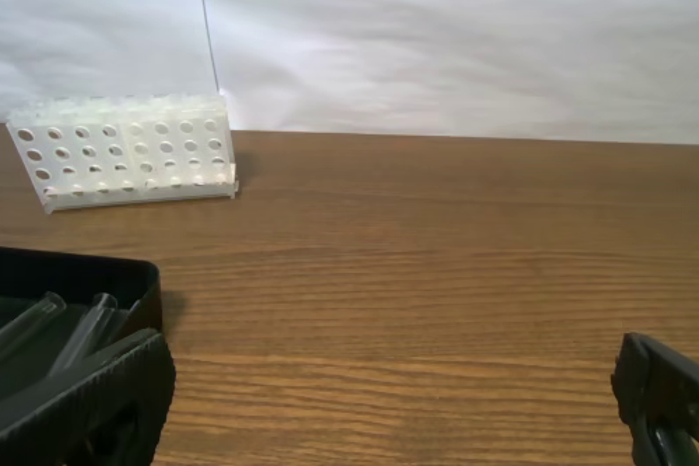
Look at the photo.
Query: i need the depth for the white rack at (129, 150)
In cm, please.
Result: 43.5 cm
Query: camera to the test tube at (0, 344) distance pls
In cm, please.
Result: 30.2 cm
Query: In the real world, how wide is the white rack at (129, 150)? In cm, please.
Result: 10.1 cm
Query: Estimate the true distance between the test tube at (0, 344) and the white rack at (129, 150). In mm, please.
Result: 200 mm
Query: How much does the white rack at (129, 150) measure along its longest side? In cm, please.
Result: 18.8 cm
